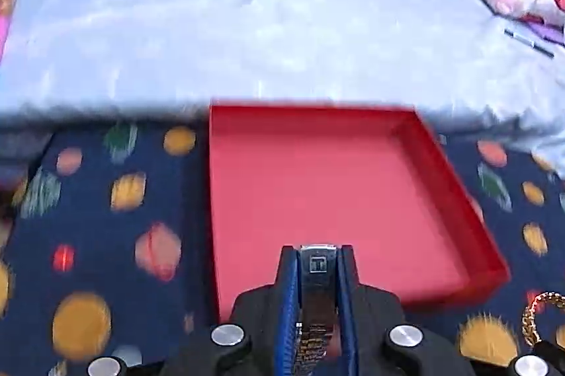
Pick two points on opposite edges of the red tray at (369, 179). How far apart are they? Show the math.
Actual size ≈ 24.8 cm
Opposite edges: (212, 213), (467, 195)
Size in pixels = √((467 - 212)² + (213 - 195)²) = 256 px
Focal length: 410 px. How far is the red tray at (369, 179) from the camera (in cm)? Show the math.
Distance = focal length × actual size / size in pixels = 410 × 24.8 / 256 = 39.7 cm
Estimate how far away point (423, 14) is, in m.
0.80
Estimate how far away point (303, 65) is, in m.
0.53
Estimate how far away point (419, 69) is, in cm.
59.1
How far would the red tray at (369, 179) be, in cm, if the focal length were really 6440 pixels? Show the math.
Distance = focal length × actual size / size in pixels = 6440 × 24.8 / 256 = 623.9 cm
